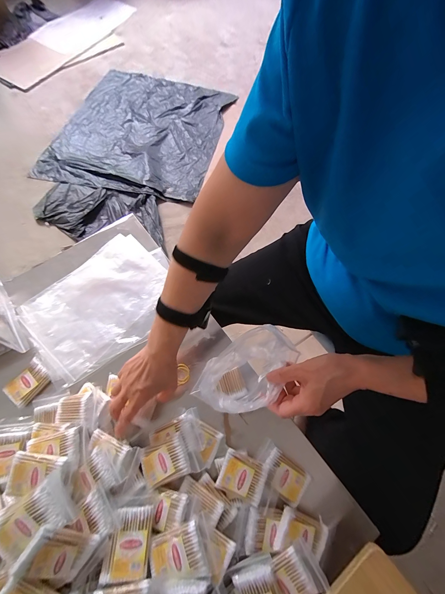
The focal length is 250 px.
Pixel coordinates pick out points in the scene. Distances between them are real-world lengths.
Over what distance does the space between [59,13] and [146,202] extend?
65.12 inches

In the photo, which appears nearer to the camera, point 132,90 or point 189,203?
point 189,203

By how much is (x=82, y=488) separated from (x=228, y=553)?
225 millimetres

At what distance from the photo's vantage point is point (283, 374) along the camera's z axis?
323 millimetres

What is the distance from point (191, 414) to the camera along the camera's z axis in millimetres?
438

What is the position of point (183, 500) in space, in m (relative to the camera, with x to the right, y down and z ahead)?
(-0.058, 0.302, 0.366)

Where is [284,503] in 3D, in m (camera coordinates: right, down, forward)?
(0.096, 0.319, 0.381)

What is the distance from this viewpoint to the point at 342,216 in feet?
0.80

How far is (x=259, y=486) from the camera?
381mm

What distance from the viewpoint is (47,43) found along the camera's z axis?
1.54 metres

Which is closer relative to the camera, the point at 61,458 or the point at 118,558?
the point at 118,558

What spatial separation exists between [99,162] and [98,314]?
3.427ft

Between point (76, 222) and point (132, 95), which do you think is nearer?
point (76, 222)

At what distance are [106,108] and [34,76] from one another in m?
0.56

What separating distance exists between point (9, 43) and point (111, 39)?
2.298ft

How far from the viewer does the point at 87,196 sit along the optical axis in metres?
1.14

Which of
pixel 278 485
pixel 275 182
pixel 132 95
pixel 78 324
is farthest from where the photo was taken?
pixel 132 95

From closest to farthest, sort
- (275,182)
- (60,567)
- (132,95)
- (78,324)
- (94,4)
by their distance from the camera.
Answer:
(275,182) → (60,567) → (78,324) → (132,95) → (94,4)

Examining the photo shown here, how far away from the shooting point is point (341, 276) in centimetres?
38.4

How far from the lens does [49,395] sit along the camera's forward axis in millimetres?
445

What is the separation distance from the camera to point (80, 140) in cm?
125.9

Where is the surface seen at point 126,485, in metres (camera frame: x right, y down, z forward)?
(-0.145, 0.283, 0.372)

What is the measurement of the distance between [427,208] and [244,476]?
16.54 inches
